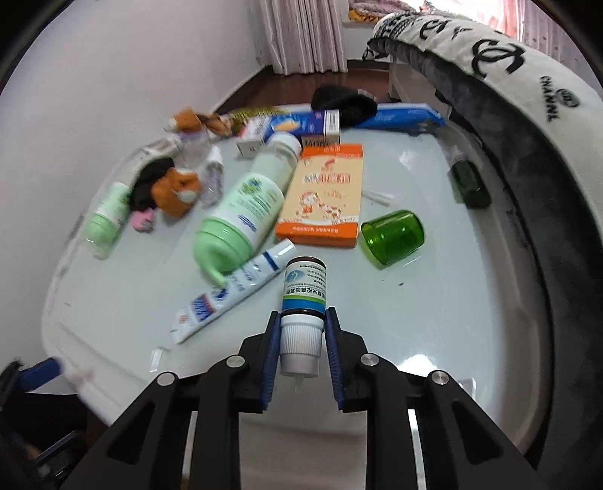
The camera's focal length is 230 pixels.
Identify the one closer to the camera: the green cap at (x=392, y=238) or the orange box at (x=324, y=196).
green cap
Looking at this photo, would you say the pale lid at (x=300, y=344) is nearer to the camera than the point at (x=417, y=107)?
yes
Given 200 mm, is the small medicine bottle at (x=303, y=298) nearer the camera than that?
yes
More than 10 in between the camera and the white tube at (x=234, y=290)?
no
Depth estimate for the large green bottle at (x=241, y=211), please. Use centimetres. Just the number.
16.2
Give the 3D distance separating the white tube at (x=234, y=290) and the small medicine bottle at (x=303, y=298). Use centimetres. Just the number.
6.8
